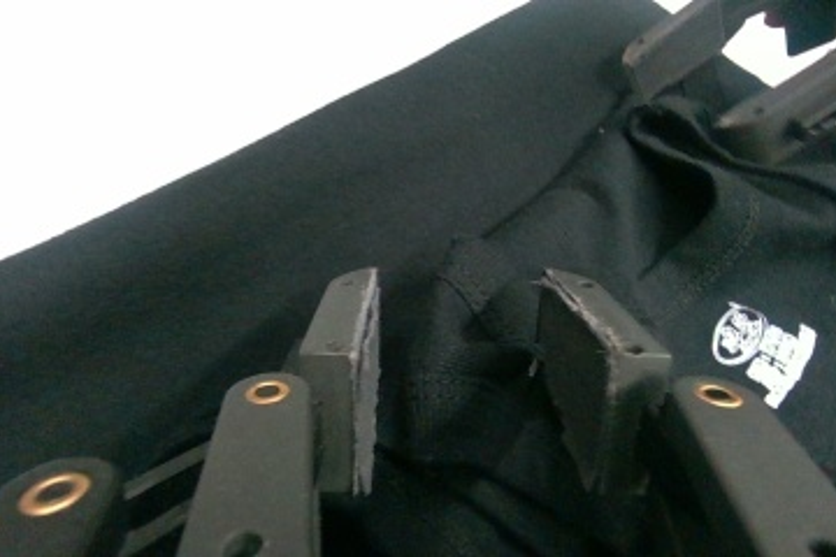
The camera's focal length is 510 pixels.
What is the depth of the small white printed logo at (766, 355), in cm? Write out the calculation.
Actual size ~ 2.6 cm
Endpoints: (716, 330), (801, 373)
Size in the image = sqrt((801 - 716)**2 + (373 - 330)**2) = 95 px
Distance from the camera = focal length * actual size / size in the image = 510 * 2.6 / 95 = 14.0 cm
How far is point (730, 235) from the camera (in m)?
0.151
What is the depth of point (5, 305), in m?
0.102
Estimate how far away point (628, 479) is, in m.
0.077
